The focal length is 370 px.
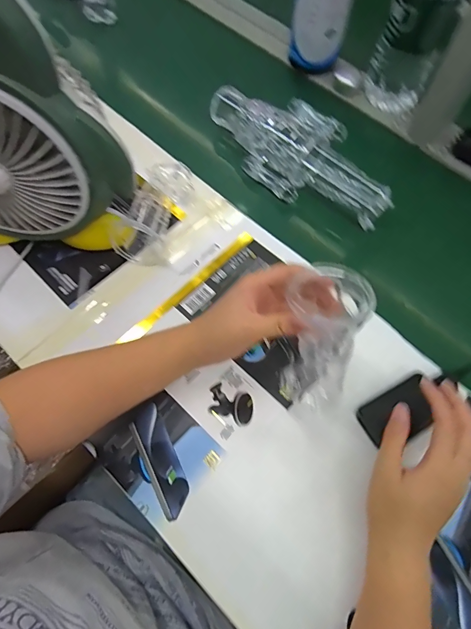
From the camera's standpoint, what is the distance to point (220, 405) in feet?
1.35

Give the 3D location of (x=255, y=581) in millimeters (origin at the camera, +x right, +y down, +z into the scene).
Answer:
(20, 257, 354)

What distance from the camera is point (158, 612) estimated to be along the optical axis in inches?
14.84

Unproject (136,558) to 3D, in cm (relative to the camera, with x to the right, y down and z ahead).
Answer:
(-11.3, 28.2, 42.9)

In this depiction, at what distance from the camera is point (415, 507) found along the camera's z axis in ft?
0.95

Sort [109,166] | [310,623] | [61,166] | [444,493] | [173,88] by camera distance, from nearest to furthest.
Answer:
[444,493]
[310,623]
[61,166]
[109,166]
[173,88]

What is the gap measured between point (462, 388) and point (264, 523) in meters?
0.26

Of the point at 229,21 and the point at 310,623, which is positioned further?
the point at 229,21

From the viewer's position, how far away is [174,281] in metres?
0.48

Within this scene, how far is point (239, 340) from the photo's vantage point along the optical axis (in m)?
0.34

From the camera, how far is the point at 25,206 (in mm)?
426

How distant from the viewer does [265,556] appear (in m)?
0.36

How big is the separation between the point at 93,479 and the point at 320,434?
33.7 centimetres

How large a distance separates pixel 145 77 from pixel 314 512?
1.30 meters

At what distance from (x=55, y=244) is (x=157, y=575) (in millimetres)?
422

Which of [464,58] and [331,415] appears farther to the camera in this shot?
[464,58]

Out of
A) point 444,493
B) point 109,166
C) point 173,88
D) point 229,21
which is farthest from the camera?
point 173,88

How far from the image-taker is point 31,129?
34.6 cm

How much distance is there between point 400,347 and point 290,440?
0.17 metres

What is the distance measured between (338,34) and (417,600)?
2.432 feet

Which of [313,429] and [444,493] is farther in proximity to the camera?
[313,429]

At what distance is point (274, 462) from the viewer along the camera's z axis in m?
0.39

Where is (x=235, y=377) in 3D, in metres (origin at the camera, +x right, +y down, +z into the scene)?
(0.000, 0.072, 0.423)
